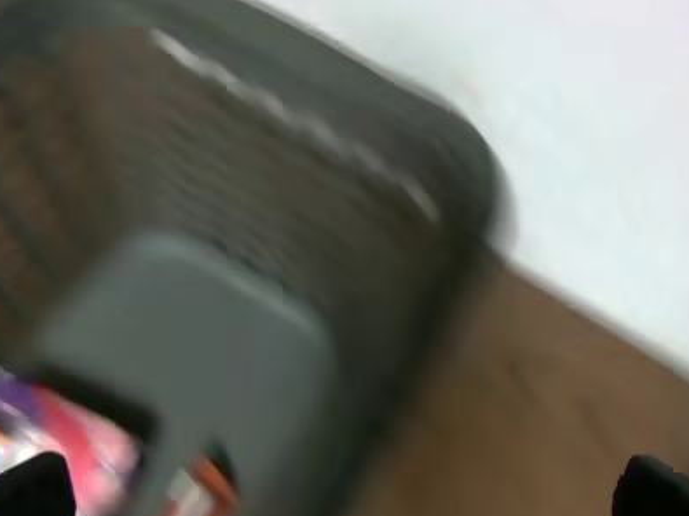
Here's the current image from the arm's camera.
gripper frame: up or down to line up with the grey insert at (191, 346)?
down
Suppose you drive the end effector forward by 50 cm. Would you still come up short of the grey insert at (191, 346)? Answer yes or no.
no
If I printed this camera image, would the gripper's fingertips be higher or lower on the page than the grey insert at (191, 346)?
lower
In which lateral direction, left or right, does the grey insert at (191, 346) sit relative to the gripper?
left
